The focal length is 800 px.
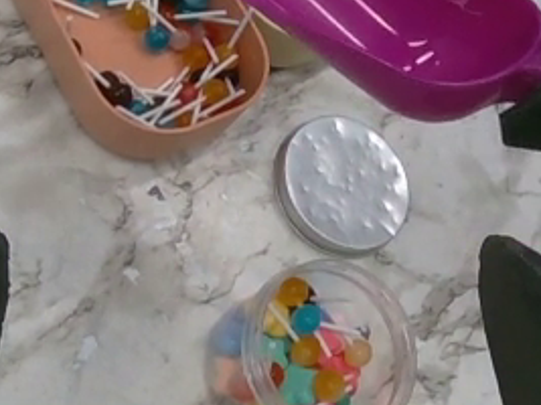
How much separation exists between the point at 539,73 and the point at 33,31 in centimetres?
26.5

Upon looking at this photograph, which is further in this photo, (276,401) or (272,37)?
(272,37)

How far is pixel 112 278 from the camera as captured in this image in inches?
15.37

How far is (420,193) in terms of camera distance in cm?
49.1

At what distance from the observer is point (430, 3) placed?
0.924 feet

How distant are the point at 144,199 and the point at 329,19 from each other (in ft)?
0.57

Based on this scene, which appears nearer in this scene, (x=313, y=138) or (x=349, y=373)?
(x=349, y=373)

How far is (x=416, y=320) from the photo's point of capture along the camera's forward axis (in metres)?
0.46

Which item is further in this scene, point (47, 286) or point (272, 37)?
point (272, 37)

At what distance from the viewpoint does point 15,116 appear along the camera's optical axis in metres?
0.40

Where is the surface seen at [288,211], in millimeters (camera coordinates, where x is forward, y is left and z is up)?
(441, -10, -5)

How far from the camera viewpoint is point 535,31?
0.846 ft

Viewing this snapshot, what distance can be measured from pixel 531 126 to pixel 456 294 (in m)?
0.23

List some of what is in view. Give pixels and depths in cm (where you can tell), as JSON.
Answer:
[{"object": "round silver lid", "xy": [341, 185], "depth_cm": 45.5}, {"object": "salmon oval tray", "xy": [110, 128], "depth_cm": 39.0}, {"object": "small clear jar", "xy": [402, 367]}]

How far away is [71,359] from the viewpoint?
37.0 centimetres

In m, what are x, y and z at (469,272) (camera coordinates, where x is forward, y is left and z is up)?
(0.484, -0.120, -0.042)

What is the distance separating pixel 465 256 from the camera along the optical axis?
19.18 inches

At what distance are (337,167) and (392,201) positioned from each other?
0.04m
